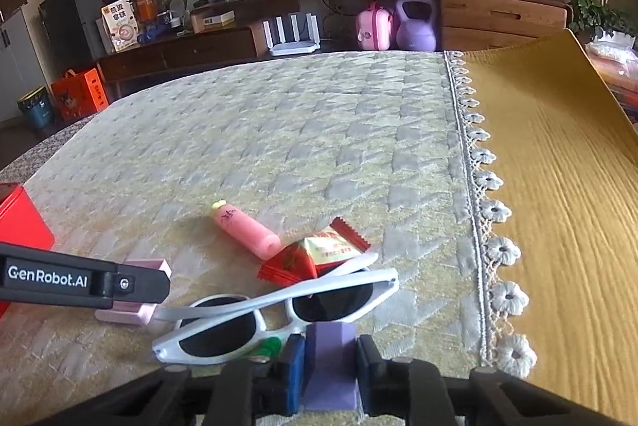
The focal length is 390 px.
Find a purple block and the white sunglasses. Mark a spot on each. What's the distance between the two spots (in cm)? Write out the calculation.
Purple block: at (330, 366), depth ≈ 12.9 cm
White sunglasses: at (221, 330), depth ≈ 18.0 cm
Gap in the image plane ≈ 5.3 cm
Depth gap = 18.0 − 12.9 = 5.1 cm
Straight-line distance = √(gap in the image plane² + depth gap²) = √(5.3² + 5.1²) = 7.4 cm
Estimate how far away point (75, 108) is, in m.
1.975
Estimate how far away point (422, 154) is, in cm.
28.9
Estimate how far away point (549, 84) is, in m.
0.366
